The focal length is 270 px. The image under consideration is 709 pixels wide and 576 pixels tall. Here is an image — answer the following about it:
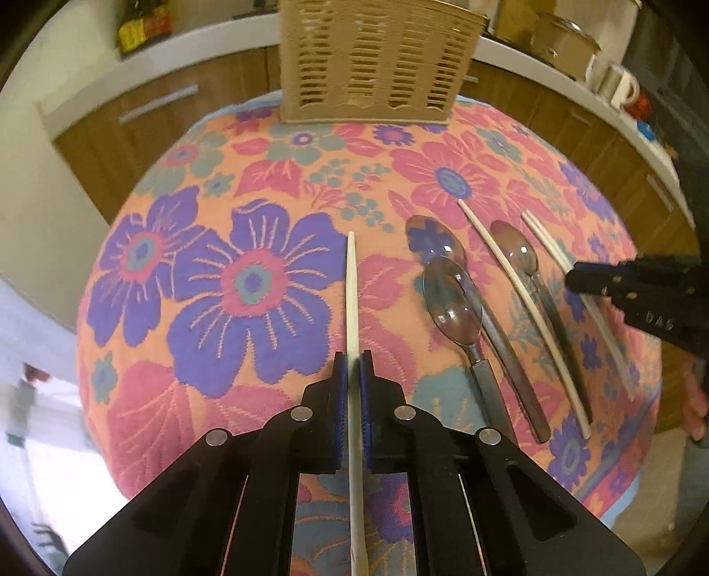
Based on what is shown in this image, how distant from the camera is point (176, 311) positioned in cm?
13.2

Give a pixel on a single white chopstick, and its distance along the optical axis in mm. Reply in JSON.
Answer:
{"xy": [352, 288], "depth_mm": 147}

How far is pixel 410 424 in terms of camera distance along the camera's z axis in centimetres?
6.9

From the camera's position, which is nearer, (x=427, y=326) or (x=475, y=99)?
(x=427, y=326)

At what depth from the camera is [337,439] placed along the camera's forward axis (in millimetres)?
70

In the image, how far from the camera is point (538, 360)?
139 millimetres

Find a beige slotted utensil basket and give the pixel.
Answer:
[372, 58]

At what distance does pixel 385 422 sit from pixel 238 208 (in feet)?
0.529

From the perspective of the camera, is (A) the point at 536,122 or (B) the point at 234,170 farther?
(A) the point at 536,122

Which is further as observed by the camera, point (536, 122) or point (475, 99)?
point (536, 122)

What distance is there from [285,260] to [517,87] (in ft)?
2.016

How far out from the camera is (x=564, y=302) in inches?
6.35

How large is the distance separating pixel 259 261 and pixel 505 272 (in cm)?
15.9

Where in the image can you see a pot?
[563,42]

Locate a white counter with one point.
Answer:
(146, 58)

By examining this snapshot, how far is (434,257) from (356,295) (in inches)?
2.21

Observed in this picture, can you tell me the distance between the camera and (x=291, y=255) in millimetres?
155

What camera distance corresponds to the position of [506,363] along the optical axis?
13.5 centimetres

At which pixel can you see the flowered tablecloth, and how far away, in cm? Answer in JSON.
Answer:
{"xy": [248, 283], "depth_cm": 14.4}

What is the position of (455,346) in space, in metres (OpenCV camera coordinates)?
(0.055, 0.028, 0.140)

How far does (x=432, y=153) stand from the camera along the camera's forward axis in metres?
0.219

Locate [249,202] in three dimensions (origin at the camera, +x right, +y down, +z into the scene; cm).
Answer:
(-7.2, -6.3, 17.1)
